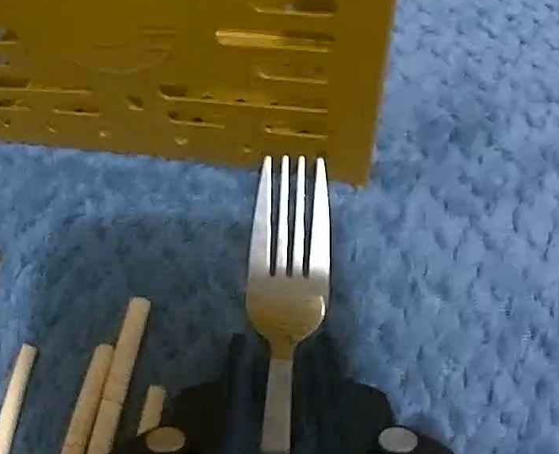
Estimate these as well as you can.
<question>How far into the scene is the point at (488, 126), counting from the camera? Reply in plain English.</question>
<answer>167 mm from the camera.</answer>
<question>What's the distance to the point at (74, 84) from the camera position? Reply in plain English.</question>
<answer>Close to 140 mm.</answer>
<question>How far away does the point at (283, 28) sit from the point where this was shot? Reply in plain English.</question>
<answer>Roughly 111 mm.</answer>
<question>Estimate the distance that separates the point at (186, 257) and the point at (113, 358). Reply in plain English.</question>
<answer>It comes to 37 mm.</answer>
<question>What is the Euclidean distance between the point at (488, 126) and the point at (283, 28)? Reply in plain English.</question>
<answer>96 mm</answer>
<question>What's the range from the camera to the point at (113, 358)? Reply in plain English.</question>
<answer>Maybe 125 mm.</answer>
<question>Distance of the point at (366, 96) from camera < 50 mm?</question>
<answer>no</answer>
